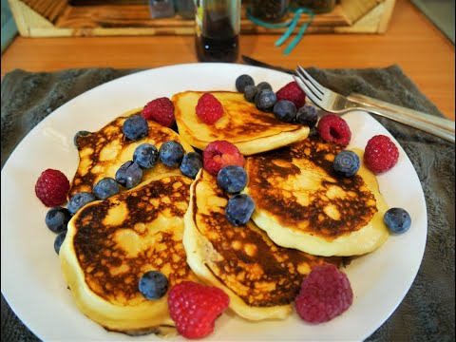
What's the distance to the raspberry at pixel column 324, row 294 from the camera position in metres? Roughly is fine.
0.30
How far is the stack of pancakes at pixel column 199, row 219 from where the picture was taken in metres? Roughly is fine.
0.33
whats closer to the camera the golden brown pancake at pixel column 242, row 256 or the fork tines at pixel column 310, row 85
golden brown pancake
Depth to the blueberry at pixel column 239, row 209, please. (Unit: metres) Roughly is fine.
0.32
